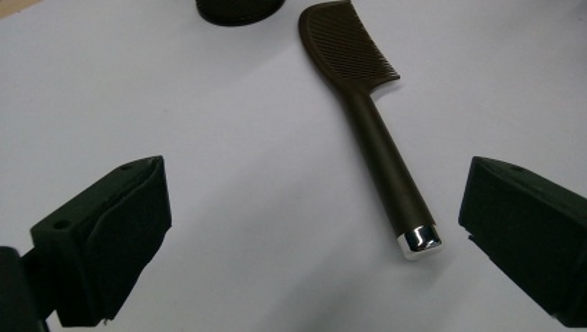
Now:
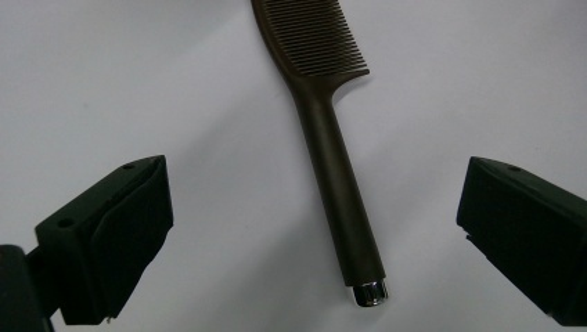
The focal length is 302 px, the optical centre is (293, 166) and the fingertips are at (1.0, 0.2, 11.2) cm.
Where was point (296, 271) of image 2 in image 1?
[346, 235]
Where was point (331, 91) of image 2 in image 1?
[370, 90]
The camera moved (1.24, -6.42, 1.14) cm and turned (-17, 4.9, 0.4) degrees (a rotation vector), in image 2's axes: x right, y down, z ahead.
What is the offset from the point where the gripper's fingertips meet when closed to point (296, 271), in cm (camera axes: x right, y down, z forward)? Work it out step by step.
Same point in image 1: (346, 235)
Lens distortion: small
Without the rotation = (346, 235) rotated by (17, -4.9, -0.4) degrees = (319, 144)
Shift in y = 144 - 271 = -127 px
Pixels from centre = 144 - 166 = -22 px
Depth = (focal length * move down - pixels from centre * move ahead) / shift = (302 * (-6.42) - (-22) * 1.14) / (-127) = (-1938.84 - (-25.08)) / (-127) = -1913.76 / (-127) = 15.1 cm
Right of the camera = (x - centre x) * depth / focal length = (296 - 293) * 15.1 / 302 = 0.1 cm
Down from the camera = (y - centre y) * depth / focal length = (271 - 166) * 15.1 / 302 = 5.2 cm
Offset = (right, down, depth) - fingertips = (0.1, 5.2, 15.1) - (1.0, 0.2, 11.2) = (-0.9, 5.0, 3.9) cm
Would closing now pinch that exact spot? no
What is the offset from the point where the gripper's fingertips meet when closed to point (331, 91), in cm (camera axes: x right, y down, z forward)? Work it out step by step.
Same point in image 1: (370, 90)
Lens distortion: small
Without the rotation = (370, 90) rotated by (17, -4.9, -0.4) degrees = (350, -14)
Shift in y = -14 - 91 = -105 px
Pixels from centre = -14 - 166 = -180 px
Depth = (focal length * move down - pixels from centre * move ahead) / shift = (302 * (-6.42) - (-180) * 1.14) / (-105) = (-1938.84 - (-205.2)) / (-105) = -1733.64 / (-105) = 16.5 cm
Right of the camera = (x - centre x) * depth / focal length = (331 - 293) * 16.5 / 302 = 2.1 cm
Down from the camera = (y - centre y) * depth / focal length = (91 - 166) * 16.5 / 302 = -4.1 cm
Offset = (right, down, depth) - fingertips = (2.1, -4.1, 16.5) - (1.0, 0.2, 11.2) = (1.1, -4.3, 5.3) cm
Would closing now pinch that exact spot? no
